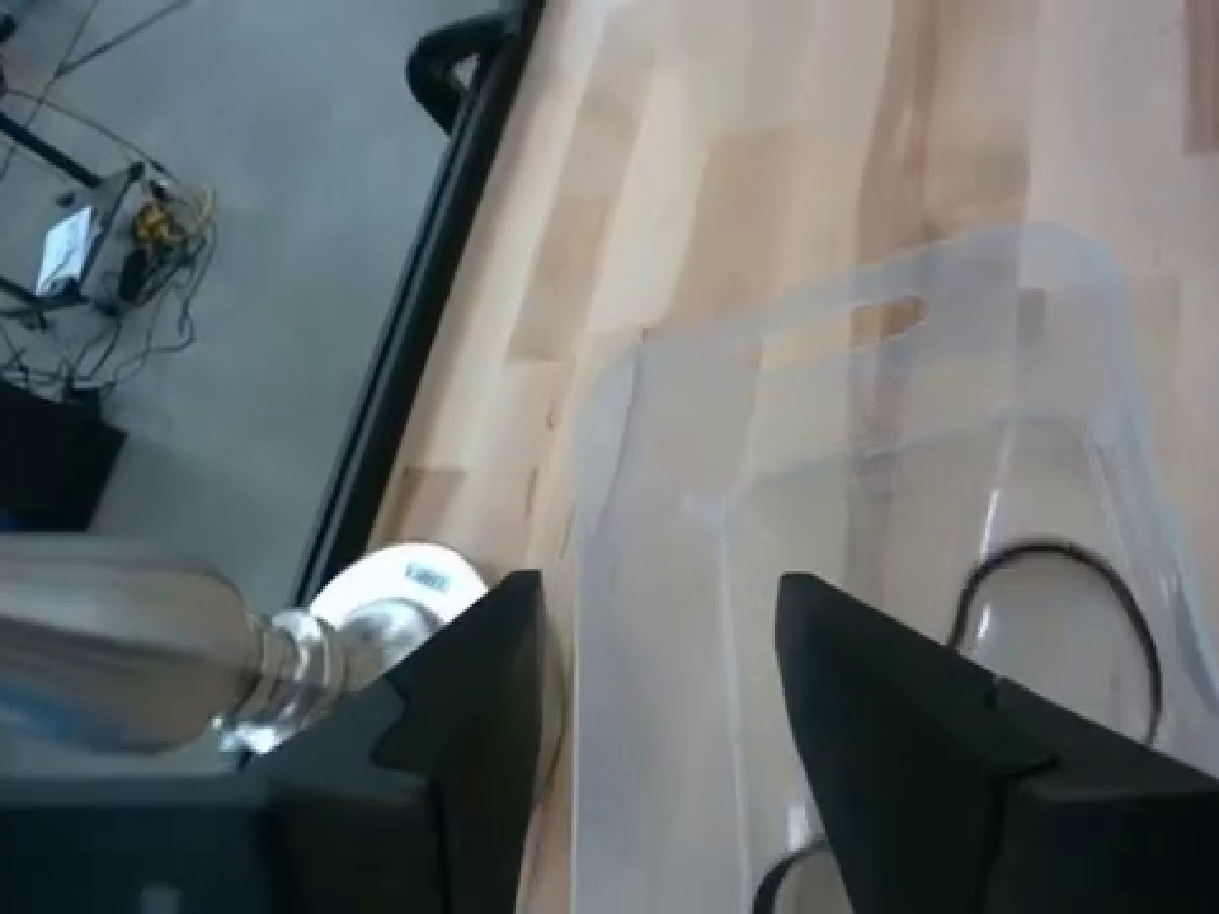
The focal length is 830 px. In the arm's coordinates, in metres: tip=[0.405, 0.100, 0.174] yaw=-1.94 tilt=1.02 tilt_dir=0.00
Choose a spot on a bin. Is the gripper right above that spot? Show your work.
Bin: at (887, 483)
Spot straight below the gripper: (928, 806)
Error right in the picture: about 0.009 m (measured parallel to the ground, though from here the point appears left of the landing spot)
Error up in the picture: about 0.098 m
Picture right, in the arm's axes = (cos(yaw), sin(yaw)) = (cos(-1.94), sin(-1.94)) = (-0.361, -0.933)
Picture up, in the arm's axes = (-sin(yaw), cos(yaw)) = (0.933, -0.361)
Move = error right * picture right + error up * picture up = 0.009 * (-0.361, -0.933) + 0.098 * (0.933, -0.361) = (0.088, -0.044) m
New position = tip + move = (0.405, 0.100) + (0.088, -0.044) = (0.493, 0.056) m
Length of the move = sqrt(0.088^2 + (-0.044)^2) = 0.098 m
Lined up (within 0.02 m)? 0.098 >= 0.02, so no
